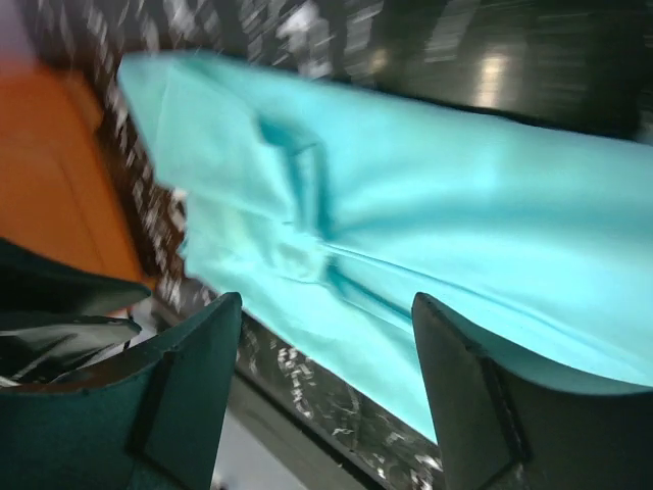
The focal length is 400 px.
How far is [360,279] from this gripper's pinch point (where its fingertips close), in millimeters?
124

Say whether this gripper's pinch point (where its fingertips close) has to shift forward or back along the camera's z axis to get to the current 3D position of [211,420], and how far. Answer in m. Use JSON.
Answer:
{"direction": "back", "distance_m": 0.038}

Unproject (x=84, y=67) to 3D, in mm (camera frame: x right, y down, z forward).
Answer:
(-284, -209, 455)

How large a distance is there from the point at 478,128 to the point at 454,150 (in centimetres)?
1.5

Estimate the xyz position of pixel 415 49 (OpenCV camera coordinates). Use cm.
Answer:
(4.0, -9.4, 18.8)

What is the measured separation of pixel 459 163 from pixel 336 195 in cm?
8.4

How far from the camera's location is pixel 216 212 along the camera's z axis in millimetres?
358

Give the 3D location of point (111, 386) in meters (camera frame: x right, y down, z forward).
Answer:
(-0.037, 0.023, 0.068)

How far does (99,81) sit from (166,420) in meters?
0.477

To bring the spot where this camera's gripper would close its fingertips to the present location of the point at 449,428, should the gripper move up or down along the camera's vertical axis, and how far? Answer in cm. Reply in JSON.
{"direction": "down", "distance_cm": 2.8}

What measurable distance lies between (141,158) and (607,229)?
44.9 centimetres

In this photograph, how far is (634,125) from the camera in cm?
14.4

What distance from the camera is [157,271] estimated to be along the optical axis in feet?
1.909

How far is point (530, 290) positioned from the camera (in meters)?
0.191

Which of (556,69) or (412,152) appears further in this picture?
(412,152)

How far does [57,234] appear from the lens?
0.462 m

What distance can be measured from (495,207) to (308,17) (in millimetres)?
145

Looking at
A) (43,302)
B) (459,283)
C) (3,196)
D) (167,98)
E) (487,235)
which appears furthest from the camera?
(3,196)

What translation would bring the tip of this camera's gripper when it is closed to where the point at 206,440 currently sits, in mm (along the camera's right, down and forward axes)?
(-32, 33, -41)

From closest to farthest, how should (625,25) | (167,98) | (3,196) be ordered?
1. (625,25)
2. (167,98)
3. (3,196)

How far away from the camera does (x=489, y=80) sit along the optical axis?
172mm

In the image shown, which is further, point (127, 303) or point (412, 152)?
point (127, 303)

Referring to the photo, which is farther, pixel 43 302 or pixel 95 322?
pixel 43 302

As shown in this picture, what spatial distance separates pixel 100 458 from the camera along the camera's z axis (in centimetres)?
6.1

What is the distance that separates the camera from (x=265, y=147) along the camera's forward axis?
0.256m

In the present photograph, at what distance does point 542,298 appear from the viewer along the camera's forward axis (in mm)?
189

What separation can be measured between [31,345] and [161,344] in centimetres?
20.1
